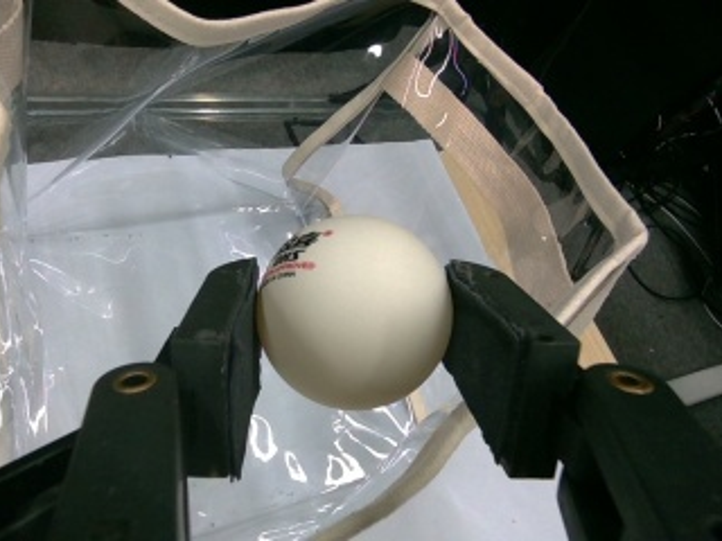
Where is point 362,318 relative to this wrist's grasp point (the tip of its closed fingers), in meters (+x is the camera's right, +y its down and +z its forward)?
(0.002, 0.002, -0.027)

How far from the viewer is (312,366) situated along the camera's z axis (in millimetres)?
87

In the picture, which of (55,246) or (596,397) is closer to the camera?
(596,397)

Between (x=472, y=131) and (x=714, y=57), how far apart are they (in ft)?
4.258

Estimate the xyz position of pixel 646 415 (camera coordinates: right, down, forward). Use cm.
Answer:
(3.5, 1.8, 6.4)

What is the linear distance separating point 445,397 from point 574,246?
172mm

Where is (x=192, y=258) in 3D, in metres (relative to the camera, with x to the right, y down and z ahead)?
(-0.118, -0.009, 0.333)

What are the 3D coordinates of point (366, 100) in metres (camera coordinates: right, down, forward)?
(0.003, -0.105, 0.304)

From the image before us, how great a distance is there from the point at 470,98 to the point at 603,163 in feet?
4.626

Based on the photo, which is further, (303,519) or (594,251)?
(303,519)

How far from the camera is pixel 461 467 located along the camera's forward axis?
0.334 m

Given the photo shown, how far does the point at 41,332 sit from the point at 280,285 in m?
0.259

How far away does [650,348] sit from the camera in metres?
1.371

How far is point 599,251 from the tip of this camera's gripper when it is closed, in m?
0.122

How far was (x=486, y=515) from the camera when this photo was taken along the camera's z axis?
0.324 m

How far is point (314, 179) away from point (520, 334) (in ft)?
1.051

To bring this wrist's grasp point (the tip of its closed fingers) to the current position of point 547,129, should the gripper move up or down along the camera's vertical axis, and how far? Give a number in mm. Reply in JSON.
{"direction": "up", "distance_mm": 75}

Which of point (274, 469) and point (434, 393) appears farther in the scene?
point (434, 393)

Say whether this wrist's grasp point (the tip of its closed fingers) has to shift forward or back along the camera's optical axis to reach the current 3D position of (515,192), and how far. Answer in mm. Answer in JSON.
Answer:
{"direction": "forward", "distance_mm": 160}

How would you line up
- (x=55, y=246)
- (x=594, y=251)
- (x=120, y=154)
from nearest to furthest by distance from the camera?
(x=594, y=251)
(x=55, y=246)
(x=120, y=154)

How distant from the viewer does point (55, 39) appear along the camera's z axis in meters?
0.202

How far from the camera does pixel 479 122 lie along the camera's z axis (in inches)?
11.19

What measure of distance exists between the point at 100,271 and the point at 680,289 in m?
1.635

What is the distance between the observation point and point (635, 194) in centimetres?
165.9

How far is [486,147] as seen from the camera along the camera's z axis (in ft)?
0.937

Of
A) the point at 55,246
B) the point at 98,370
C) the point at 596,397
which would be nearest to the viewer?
the point at 596,397

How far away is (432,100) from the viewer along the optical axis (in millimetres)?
289
